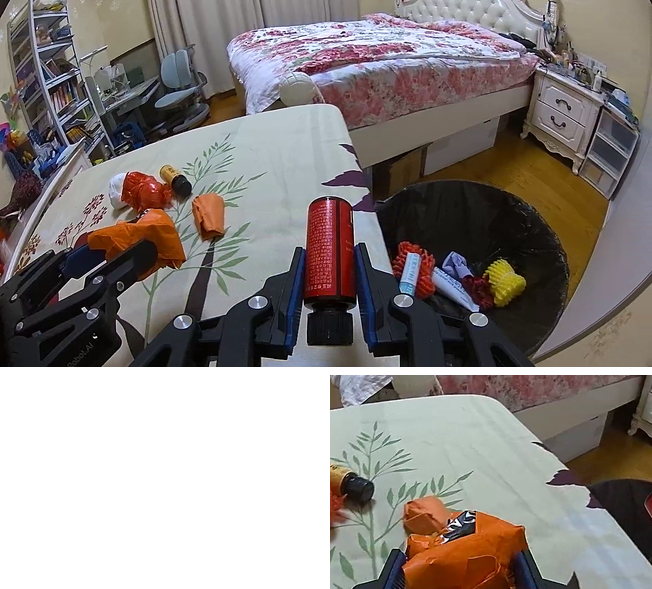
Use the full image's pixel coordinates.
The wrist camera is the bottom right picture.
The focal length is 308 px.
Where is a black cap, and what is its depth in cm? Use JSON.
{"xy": [360, 489], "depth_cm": 23.4}
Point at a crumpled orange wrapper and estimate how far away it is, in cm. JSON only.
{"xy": [467, 574], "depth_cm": 9.7}
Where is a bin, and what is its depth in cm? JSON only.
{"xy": [624, 505], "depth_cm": 40.8}
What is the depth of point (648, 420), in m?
1.637
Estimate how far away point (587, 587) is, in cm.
19.1
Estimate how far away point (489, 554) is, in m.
0.102
